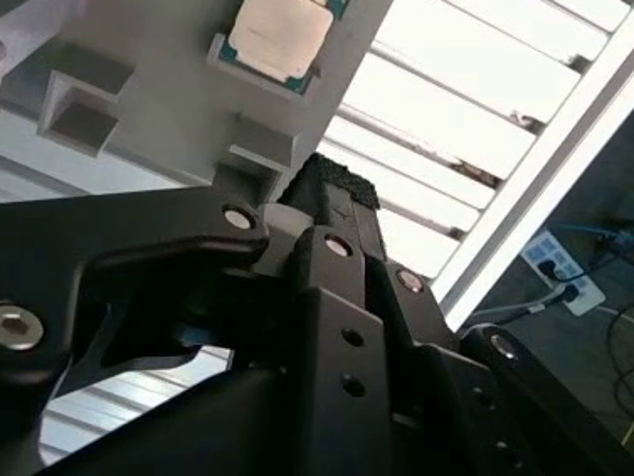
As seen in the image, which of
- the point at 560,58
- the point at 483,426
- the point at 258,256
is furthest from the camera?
the point at 560,58

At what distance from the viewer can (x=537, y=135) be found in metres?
0.38

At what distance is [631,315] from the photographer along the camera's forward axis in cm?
146.5

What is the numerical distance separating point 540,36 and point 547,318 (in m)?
1.22

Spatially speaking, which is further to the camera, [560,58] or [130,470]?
[560,58]

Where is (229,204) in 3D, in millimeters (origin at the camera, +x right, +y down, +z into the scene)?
(-16, -6, 118)

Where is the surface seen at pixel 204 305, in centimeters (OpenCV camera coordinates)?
(-1.9, 1.1, 11.1)

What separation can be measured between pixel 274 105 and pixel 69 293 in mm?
291

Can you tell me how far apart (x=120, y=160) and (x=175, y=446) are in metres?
0.34

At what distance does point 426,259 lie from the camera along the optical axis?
1.390 ft

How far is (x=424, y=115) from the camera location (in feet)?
1.22

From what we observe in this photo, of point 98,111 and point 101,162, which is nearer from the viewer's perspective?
point 98,111

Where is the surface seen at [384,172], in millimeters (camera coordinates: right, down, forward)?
(39, -38, 391)

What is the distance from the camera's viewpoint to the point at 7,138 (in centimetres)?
37.9

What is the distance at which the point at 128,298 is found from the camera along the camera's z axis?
0.328ft

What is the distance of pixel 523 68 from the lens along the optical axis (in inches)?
14.09

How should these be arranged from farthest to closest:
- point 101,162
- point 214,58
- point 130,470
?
point 101,162 > point 214,58 > point 130,470

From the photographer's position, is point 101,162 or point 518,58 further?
point 101,162

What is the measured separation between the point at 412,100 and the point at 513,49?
58 millimetres

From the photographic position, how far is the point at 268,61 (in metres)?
0.34

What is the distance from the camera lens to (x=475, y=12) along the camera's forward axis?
34.2cm

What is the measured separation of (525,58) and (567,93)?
32mm

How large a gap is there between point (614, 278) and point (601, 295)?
54mm
